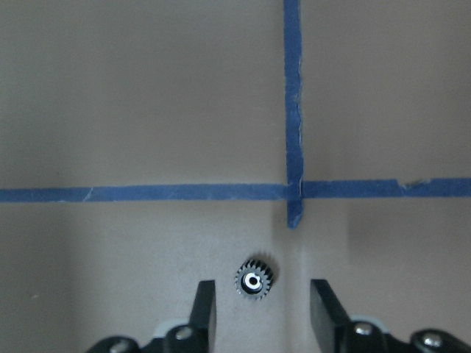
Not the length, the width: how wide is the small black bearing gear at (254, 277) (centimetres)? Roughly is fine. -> 2 cm
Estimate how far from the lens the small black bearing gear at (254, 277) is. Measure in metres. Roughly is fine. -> 0.21 m
